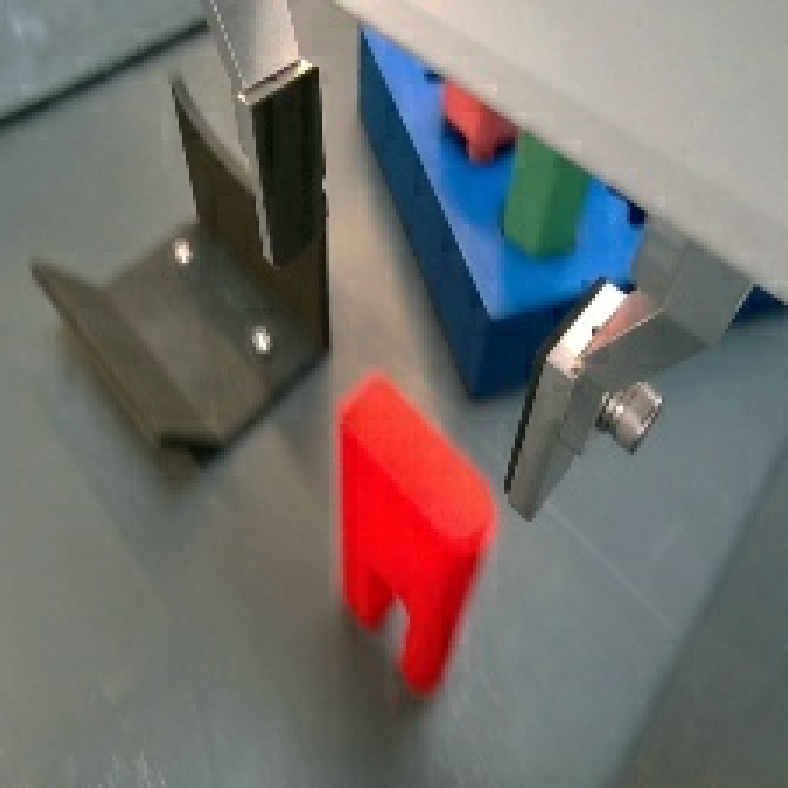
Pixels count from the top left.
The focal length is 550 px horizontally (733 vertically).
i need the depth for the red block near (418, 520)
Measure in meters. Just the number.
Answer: 0.157
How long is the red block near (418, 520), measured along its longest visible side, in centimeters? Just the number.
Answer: 10.0
